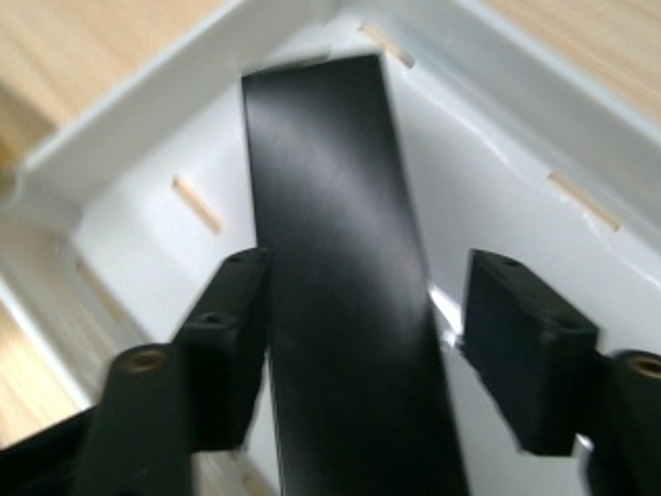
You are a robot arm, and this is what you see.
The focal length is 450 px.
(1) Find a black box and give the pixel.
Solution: [341, 207]
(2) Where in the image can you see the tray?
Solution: [143, 114]
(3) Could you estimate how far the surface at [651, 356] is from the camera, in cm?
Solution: I'd say 6.9 cm.
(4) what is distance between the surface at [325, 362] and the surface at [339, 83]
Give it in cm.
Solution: That's roughly 9.0 cm.
